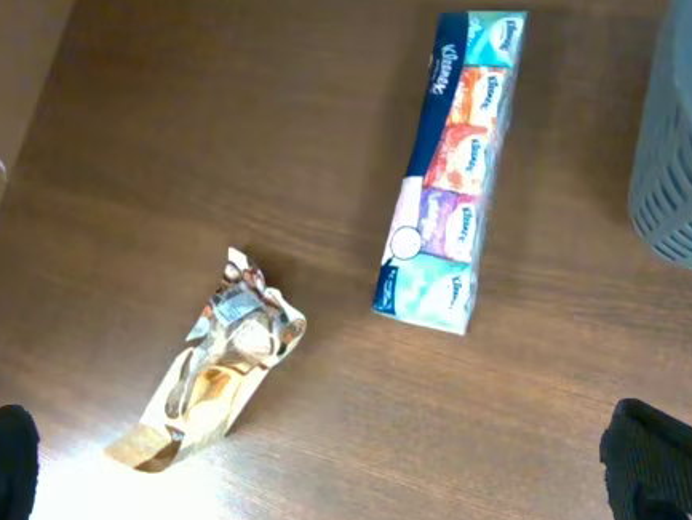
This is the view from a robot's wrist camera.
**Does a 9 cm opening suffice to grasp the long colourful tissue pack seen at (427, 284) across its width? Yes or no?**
Yes.

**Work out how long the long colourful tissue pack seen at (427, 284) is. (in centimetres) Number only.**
26.5

